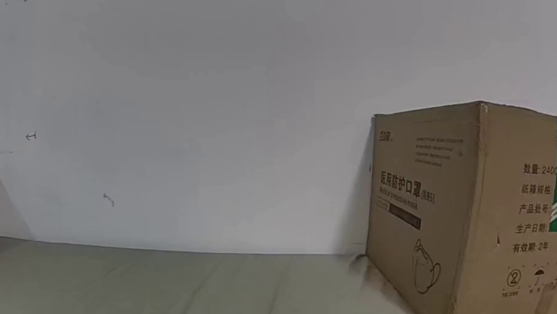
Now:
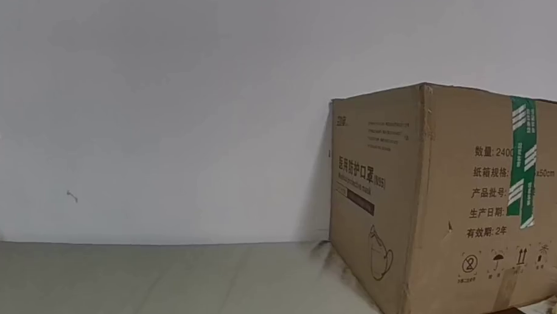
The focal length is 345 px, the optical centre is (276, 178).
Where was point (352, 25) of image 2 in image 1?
[395, 42]
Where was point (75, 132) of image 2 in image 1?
[115, 134]
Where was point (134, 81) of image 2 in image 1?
[179, 87]
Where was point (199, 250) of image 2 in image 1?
[237, 259]
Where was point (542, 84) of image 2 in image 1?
out of view
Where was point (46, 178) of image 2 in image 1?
[82, 180]
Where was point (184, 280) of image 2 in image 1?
[226, 289]
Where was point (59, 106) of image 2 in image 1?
[100, 108]
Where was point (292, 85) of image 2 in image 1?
[336, 99]
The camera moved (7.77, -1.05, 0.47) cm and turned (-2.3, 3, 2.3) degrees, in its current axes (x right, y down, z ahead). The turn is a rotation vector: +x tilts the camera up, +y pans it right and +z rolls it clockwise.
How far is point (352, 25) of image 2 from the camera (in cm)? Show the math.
Match in image 1: (395, 42)
Lens distortion: too large to triangulate
Depth ≈ 113.2 cm
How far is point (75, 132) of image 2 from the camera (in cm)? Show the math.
Match in image 1: (115, 134)
Lens distortion: too large to triangulate
Depth ≈ 106.1 cm
